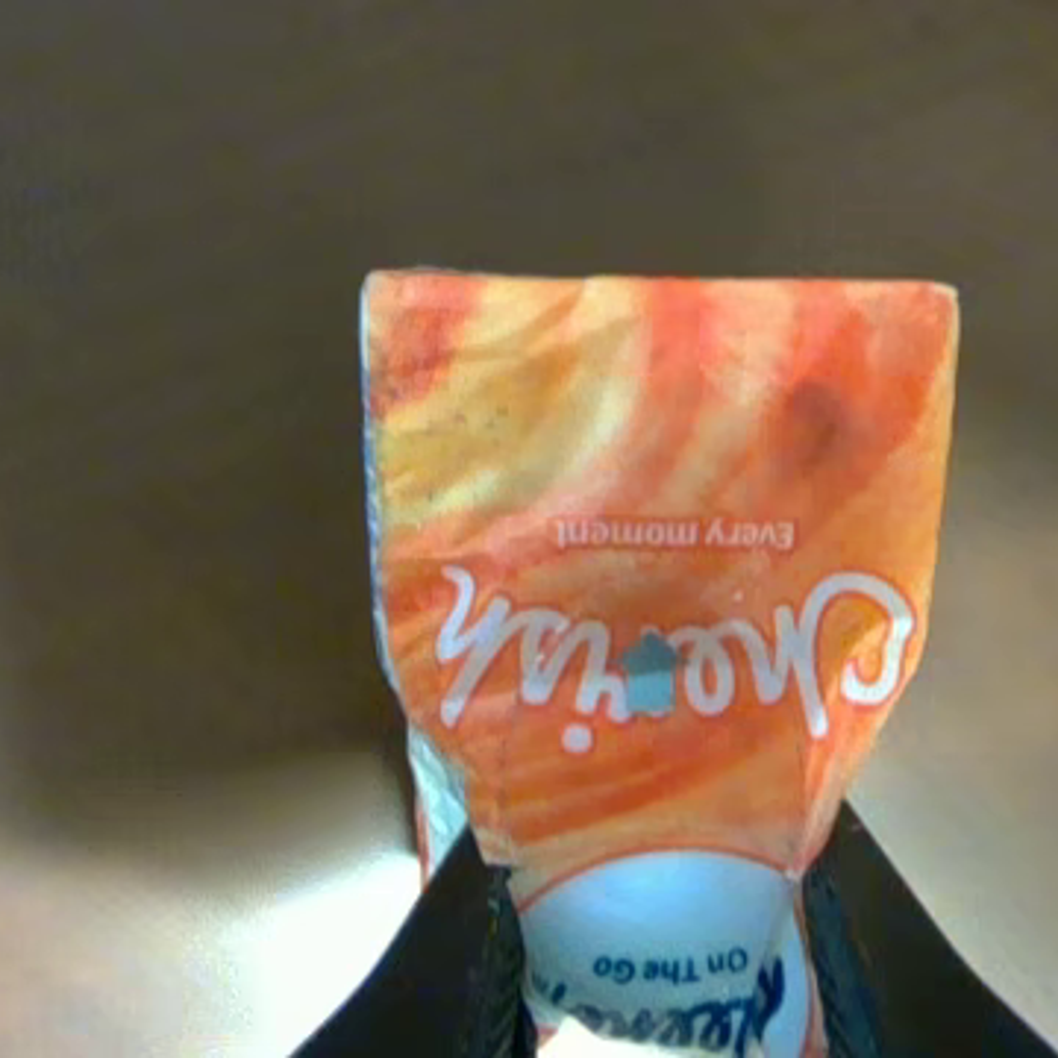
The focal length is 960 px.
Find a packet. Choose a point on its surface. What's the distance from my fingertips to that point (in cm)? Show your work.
Where the fingertips would meet: pixel (641, 875), depth ≈ 9.5 cm
Packet: pixel (656, 442), depth ≈ 7.3 cm
Forward = object depth − fingertip depth = 7.3 − 9.5 = -2.2 cm
Right of the fingertips ≈ 0.1 cm
Down from the fingertips ≈ -4.1 cm
Total distance = √(forward² + right² + down²) = √((-2.2)² + 0.1² + (-4.1)²) = 4.7 cm
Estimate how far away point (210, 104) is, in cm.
9.8
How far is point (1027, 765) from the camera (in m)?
0.129
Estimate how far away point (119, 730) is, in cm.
10.3
